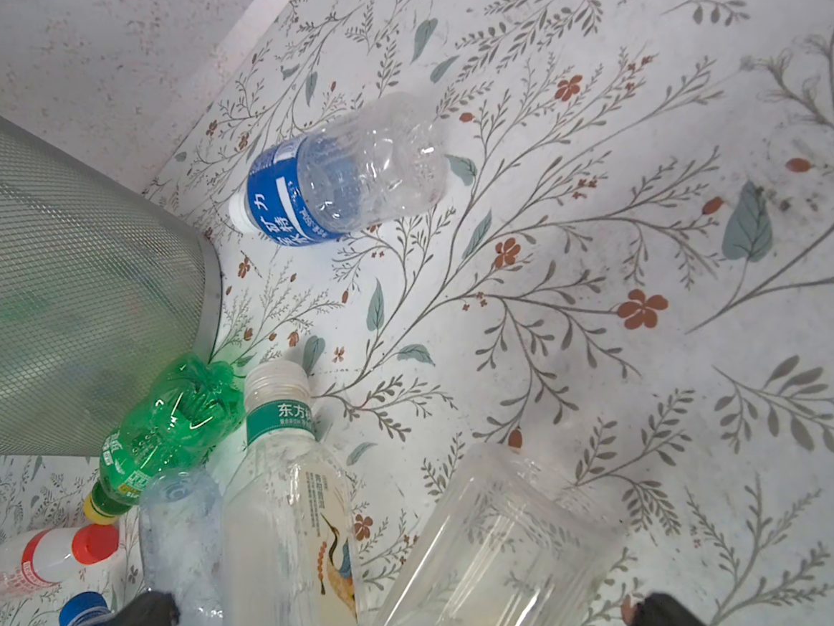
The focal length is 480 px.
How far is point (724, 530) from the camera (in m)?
0.179
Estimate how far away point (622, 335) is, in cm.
21.7
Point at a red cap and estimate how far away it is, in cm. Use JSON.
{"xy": [94, 539], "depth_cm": 41.2}
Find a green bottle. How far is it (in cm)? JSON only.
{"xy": [176, 425], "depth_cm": 33.8}
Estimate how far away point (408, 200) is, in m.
0.282
